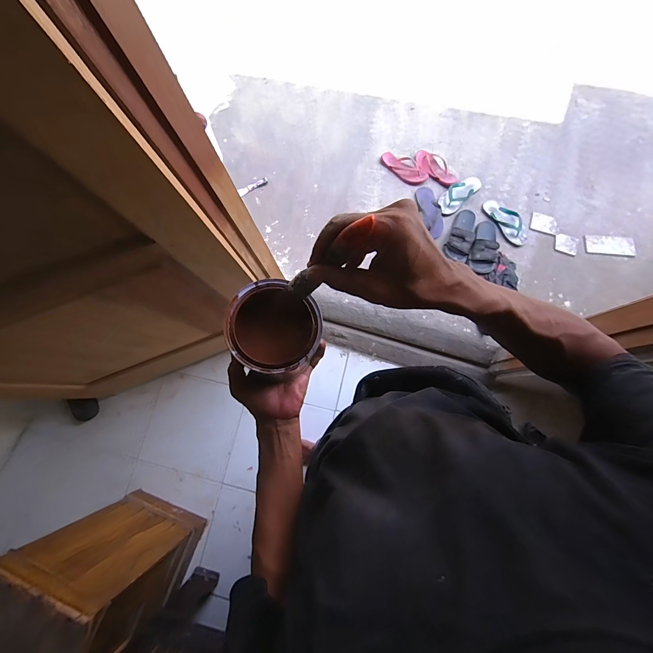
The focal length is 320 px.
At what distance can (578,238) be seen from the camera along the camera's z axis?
1.30 m

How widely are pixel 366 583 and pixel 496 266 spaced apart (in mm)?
1312

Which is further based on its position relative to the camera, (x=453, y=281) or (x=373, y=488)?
(x=373, y=488)

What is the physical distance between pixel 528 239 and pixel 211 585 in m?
1.86

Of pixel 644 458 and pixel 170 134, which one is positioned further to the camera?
pixel 170 134

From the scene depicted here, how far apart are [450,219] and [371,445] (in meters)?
1.25

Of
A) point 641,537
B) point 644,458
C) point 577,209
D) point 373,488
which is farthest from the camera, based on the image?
point 577,209

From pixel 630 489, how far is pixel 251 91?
2.00m

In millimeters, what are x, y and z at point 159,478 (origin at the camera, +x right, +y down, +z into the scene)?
(-713, 647, 1346)

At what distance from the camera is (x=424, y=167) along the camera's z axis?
1.42 meters

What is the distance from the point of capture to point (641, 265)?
1.22m

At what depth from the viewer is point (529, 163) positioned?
1.41 metres

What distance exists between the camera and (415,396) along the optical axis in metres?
0.46

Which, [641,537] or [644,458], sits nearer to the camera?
[641,537]

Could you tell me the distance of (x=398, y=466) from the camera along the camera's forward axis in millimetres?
323

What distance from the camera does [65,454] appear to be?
4.402 feet

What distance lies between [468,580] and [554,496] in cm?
8.1

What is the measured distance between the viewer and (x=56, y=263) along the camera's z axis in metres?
0.59

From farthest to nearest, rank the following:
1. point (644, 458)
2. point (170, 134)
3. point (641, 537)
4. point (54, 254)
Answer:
point (54, 254) > point (170, 134) > point (644, 458) > point (641, 537)

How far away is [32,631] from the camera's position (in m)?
0.73

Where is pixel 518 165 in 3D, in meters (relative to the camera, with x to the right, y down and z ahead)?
(0.851, -0.714, 1.402)

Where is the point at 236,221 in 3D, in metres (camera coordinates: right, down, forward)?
(-0.206, -0.240, 0.720)

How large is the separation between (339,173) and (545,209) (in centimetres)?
91.8
